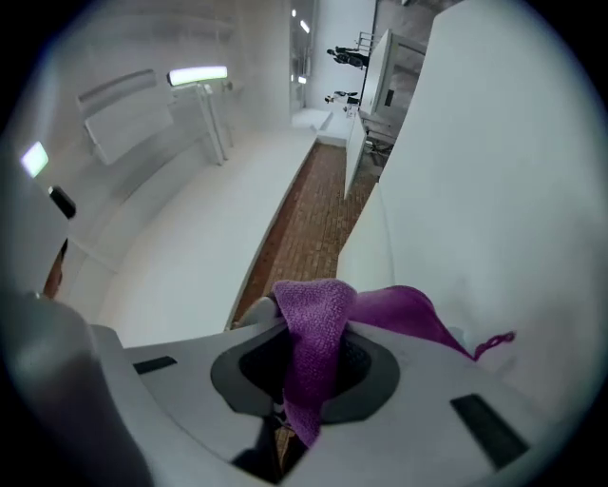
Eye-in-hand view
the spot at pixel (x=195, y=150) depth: 5.5 feet
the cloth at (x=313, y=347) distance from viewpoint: 0.2 feet
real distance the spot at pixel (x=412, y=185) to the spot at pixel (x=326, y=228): 4.1 feet
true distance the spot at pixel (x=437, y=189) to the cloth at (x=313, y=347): 1.0 feet
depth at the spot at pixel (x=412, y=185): 0.9 feet
